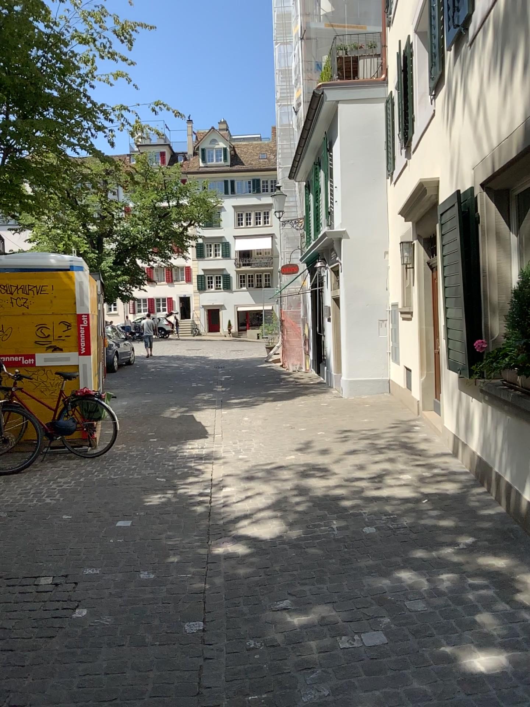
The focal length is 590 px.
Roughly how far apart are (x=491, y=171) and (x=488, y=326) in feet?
3.99

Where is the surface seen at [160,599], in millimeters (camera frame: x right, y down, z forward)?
(-585, 1368, 3254)

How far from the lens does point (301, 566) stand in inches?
140

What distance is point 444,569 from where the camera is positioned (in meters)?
3.34

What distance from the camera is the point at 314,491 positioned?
496 centimetres

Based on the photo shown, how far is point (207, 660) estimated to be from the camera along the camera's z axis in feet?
8.73

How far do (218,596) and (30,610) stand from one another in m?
1.00

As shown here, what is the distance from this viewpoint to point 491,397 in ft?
13.8

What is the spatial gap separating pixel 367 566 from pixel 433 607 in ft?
1.91

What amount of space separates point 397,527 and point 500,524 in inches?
26.0

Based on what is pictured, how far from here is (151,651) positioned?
9.04ft

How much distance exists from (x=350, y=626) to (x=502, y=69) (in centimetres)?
346

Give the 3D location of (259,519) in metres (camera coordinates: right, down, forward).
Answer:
(-0.05, 1.26, 4.42)

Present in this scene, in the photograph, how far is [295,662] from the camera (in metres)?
2.59

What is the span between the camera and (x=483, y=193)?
4.52 meters

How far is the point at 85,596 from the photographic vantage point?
3.30 meters

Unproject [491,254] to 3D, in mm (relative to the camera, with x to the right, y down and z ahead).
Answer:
(1753, -757, 4586)
